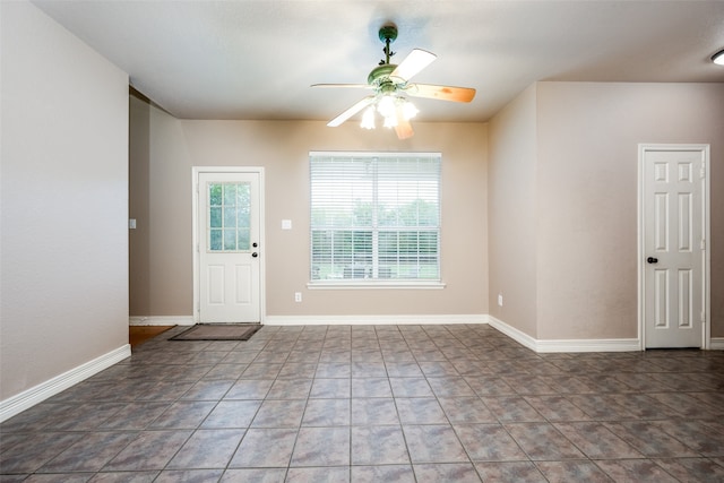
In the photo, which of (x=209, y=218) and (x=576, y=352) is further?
(x=209, y=218)

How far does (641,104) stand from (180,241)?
216 inches

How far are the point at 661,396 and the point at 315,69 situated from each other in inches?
148

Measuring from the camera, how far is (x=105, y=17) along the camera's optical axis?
234 centimetres

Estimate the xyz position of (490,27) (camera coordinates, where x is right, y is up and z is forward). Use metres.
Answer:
(0.95, 1.58, 2.44)

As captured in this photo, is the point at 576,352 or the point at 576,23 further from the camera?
the point at 576,352

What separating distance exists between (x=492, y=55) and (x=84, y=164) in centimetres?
349

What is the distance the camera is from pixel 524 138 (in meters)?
3.53

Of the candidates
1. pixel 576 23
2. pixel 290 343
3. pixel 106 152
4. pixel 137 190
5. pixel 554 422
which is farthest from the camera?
pixel 137 190

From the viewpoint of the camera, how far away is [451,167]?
177 inches

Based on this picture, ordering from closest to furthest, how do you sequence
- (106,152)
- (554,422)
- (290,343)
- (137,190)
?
(554,422) → (106,152) → (290,343) → (137,190)

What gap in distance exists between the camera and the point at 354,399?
2.30 metres

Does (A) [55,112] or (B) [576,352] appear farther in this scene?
(B) [576,352]

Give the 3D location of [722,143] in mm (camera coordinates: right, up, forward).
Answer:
(3648, 996, 3346)

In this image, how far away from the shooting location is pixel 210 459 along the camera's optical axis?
1.67 meters

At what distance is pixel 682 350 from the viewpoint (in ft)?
10.8

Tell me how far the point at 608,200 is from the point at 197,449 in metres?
3.97

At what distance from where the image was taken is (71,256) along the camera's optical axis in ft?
8.32

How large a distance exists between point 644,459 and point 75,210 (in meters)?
3.99

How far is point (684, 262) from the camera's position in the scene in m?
3.32

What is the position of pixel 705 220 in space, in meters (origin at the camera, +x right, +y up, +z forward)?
(3.43, 0.21, 3.30)

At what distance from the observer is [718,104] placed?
3361mm

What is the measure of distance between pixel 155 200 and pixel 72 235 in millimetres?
1949
